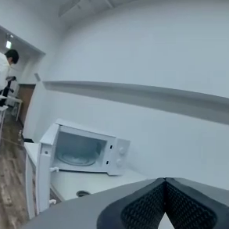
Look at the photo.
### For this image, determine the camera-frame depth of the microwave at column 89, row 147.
82.6 centimetres.

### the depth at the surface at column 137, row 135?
106.0 centimetres.

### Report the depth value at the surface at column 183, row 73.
76.6 centimetres.

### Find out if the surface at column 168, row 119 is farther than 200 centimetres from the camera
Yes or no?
No.

